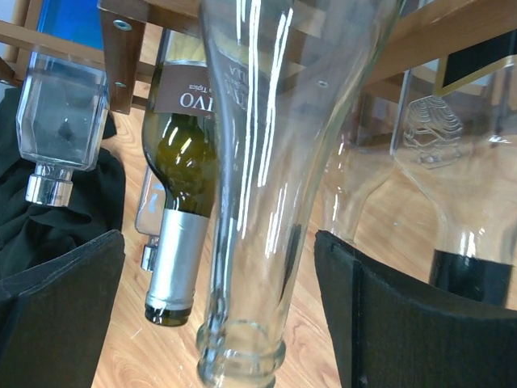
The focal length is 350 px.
Out of the bottle at (179, 151) and the black cloth at (23, 232), the one positioned closer to the gripper's fingertips is the bottle.
Toward the rack at (451, 24), the bottle at (179, 151) must move in the image in this vertical direction: up.
direction to move the rack at (451, 24) to reach the black cloth at (23, 232), left or right: left
Along the camera's depth axis, the rack at (451, 24) relative to the black cloth at (23, 232) is closer.
